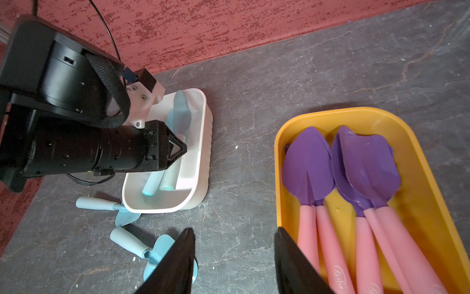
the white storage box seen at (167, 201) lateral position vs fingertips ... left by 138 millimetres
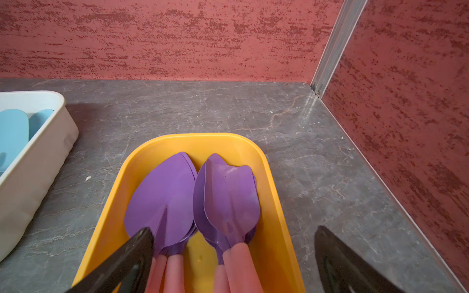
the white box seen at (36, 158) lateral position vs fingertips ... left by 240 millimetres
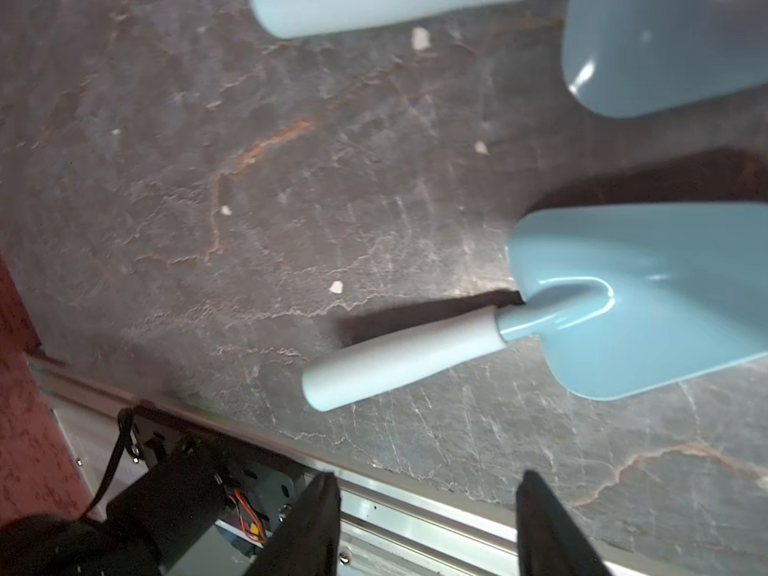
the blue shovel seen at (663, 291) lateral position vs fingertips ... right by 82 millimetres
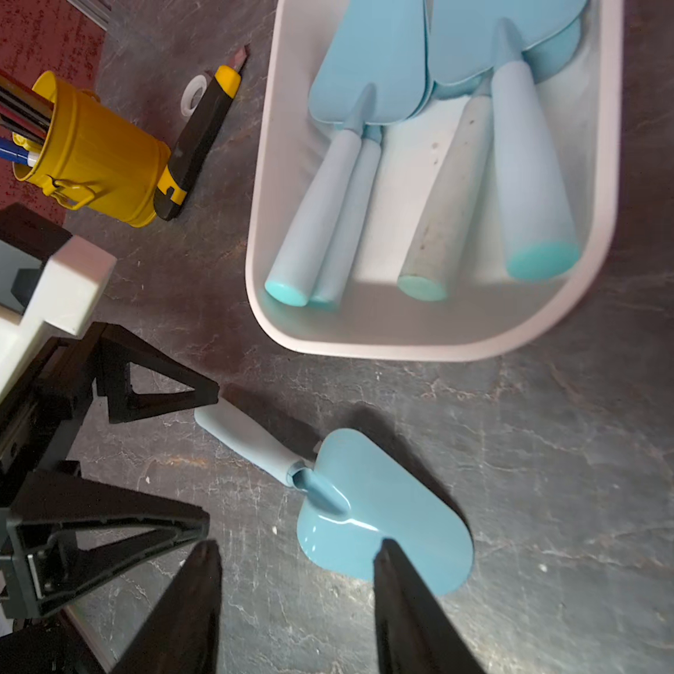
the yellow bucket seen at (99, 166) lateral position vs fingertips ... left by 178 millimetres
